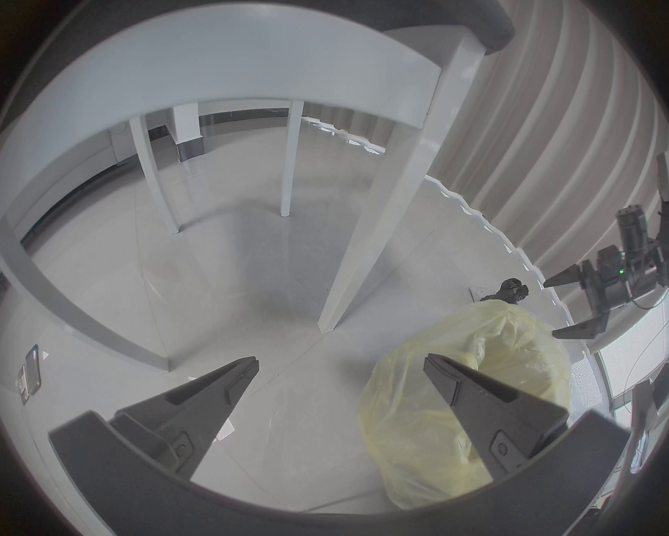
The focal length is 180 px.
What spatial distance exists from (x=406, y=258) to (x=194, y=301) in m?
0.573

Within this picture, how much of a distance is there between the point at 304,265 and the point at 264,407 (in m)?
0.313

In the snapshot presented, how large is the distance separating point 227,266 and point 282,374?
26.7 centimetres

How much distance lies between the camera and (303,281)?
41.4 cm

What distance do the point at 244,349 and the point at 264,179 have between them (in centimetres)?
61.1

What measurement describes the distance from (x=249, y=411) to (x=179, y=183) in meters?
0.784

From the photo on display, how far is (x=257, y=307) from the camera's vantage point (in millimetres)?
351

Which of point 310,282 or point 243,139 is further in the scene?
point 243,139

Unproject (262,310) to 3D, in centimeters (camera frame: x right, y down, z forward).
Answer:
(-14.7, 8.5, 35.0)

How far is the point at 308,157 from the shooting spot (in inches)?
33.75

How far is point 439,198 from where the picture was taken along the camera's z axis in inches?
37.37

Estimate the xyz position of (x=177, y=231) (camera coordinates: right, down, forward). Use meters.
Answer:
(-0.441, -0.105, 0.408)

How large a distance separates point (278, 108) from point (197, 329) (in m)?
2.032

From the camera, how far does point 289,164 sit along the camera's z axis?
40.8 centimetres

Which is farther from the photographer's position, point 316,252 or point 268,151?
point 268,151

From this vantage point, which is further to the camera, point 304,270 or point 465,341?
point 304,270

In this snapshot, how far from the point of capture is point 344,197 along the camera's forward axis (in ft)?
2.219

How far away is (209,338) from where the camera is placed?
0.289 meters

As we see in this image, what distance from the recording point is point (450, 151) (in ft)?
3.061

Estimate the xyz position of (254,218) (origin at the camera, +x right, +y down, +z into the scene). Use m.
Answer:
(-0.234, -0.145, 0.499)

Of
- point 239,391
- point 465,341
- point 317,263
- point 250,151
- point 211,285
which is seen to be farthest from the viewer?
point 250,151

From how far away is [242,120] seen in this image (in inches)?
47.19

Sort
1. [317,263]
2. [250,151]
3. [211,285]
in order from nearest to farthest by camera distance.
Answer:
[211,285], [317,263], [250,151]
